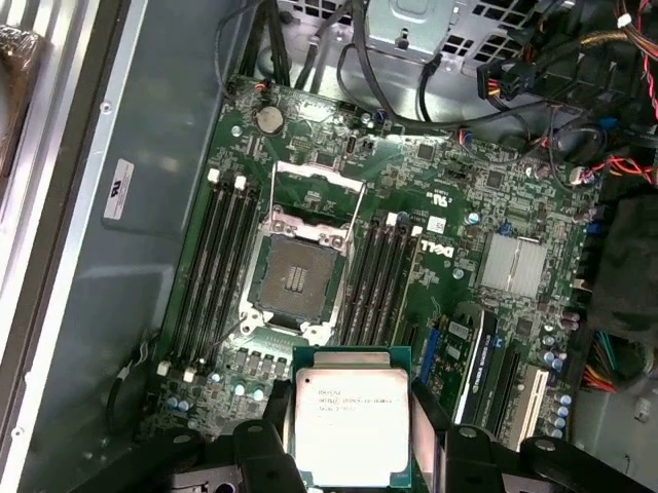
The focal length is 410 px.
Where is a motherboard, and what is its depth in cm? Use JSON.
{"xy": [343, 230], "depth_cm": 30.2}
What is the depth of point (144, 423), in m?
0.31
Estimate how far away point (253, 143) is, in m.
0.32
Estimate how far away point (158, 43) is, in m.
0.20
